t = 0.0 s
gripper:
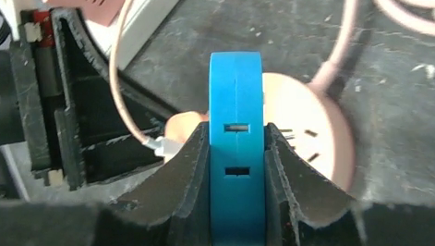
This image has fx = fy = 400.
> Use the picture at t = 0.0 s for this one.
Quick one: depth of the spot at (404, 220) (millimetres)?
Close to 34 mm.
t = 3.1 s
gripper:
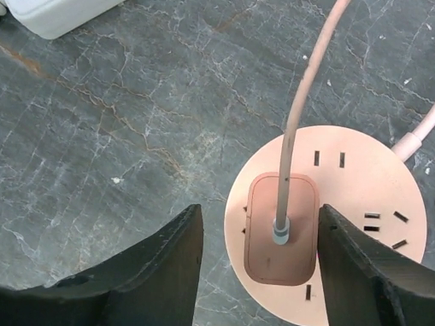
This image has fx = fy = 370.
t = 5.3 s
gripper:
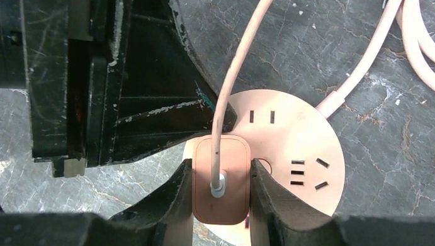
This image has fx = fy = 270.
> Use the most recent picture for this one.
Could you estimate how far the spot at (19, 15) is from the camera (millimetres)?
79 mm from the camera.
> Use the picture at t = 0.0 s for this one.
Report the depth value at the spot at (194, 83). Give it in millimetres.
I'd say 328 mm.
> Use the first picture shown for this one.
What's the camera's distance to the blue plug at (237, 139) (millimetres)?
Depth: 118 mm.
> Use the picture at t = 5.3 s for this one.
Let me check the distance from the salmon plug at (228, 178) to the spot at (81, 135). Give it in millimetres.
Straight line: 64 mm.
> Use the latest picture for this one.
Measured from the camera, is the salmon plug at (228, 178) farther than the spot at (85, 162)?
Yes
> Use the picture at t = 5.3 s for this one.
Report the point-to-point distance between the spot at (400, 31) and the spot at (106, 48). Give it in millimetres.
Roughly 185 mm.
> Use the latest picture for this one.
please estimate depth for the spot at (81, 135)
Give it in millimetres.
It's roughly 103 mm from the lens.
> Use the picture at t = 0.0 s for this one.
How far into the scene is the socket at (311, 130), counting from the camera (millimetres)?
About 224 mm from the camera.
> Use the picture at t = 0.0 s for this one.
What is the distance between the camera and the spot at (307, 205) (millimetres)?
It's about 76 mm away.
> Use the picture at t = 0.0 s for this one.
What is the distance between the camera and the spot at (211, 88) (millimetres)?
About 120 mm.
